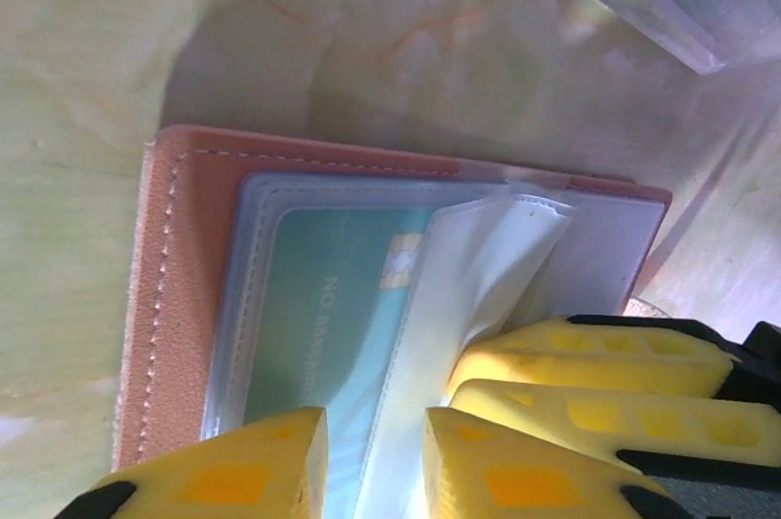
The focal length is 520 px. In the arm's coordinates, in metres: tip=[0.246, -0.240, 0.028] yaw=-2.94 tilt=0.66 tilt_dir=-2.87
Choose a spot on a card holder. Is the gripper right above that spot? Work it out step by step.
Card holder: pixel (166, 279)
Going straight down, the gripper lands at: (349, 376)
Offset right in the image ≈ -0.029 m
Offset up in the image ≈ 0.030 m
Image right, in the arm's axes = (cos(yaw), sin(yaw)) = (cos(-2.94), sin(-2.94)) = (-0.980, -0.200)
Image up, in the arm's axes = (-sin(yaw), cos(yaw)) = (0.200, -0.980)
Move = offset right × image right + offset up × image up = -0.029 × (-0.980, -0.200) + 0.030 × (0.200, -0.980) = (0.034, -0.024) m
Target = tip + move = (0.246, -0.240) + (0.034, -0.024) = (0.280, -0.264) m
Length of the move = √(0.034² + (-0.024)²) = 0.042 m
Lined up (within 0.02 m)? 0.042 ≥ 0.02, so no
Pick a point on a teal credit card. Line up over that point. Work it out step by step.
Teal credit card: pixel (330, 319)
Going straight down, the gripper lands at: (349, 376)
Offset right in the image ≈ -0.004 m
Offset up in the image ≈ 0.015 m
Image right, in the arm's axes = (cos(yaw), sin(yaw)) = (cos(-2.94), sin(-2.94)) = (-0.980, -0.200)
Image up, in the arm's axes = (-sin(yaw), cos(yaw)) = (0.200, -0.980)
Move = offset right × image right + offset up × image up = -0.004 × (-0.980, -0.200) + 0.015 × (0.200, -0.980) = (0.007, -0.014) m
Target = tip + move = (0.246, -0.240) + (0.007, -0.014) = (0.253, -0.254) m
Length of the move = √(0.007² + (-0.014)²) = 0.016 m
Lined up before the move (within 0.02 m)? 0.016 < 0.02, so yes
